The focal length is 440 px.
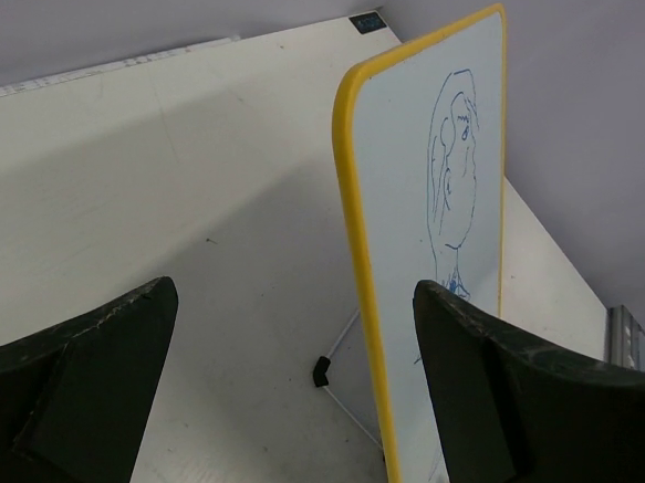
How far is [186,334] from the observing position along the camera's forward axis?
31.2 centimetres

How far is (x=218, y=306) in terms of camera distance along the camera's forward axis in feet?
1.105

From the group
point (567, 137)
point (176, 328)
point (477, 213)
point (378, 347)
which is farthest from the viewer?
point (567, 137)

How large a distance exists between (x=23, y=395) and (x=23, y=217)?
25.4cm

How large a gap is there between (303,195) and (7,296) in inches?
10.75

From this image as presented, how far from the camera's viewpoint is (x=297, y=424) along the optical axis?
0.336 metres

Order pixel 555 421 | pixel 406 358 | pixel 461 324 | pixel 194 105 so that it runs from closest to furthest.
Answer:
1. pixel 555 421
2. pixel 461 324
3. pixel 406 358
4. pixel 194 105

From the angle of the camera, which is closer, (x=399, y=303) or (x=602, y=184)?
(x=399, y=303)

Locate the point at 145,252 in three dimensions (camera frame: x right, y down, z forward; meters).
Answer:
(-0.132, 0.008, 0.318)

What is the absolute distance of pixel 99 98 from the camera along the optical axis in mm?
347

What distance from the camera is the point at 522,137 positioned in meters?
0.801

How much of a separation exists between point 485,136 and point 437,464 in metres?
0.246

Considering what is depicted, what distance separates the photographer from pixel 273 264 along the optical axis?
38.8 cm

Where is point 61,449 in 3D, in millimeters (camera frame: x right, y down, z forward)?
(-51, 41, 83)

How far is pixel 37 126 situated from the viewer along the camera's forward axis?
30.6 centimetres

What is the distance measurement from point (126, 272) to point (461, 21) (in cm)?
27.3

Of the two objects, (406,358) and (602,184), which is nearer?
(406,358)

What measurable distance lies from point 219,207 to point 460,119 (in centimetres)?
21.0

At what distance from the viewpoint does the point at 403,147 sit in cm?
20.1

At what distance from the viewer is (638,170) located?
2.432 feet

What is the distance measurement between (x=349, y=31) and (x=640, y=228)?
0.618m

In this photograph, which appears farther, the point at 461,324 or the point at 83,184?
the point at 83,184

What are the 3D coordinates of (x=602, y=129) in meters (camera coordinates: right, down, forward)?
(0.470, -0.188, 0.737)
